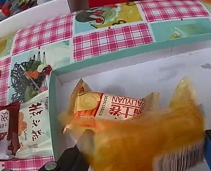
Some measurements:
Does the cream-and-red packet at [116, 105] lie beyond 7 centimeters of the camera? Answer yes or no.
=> Yes.
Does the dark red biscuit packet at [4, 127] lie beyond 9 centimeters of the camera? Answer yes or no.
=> Yes.
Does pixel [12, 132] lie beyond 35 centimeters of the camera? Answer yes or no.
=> No.
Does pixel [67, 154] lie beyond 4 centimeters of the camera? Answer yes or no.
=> Yes.
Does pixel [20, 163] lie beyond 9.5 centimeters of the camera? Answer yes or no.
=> Yes.
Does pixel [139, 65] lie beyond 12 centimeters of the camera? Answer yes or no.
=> Yes.
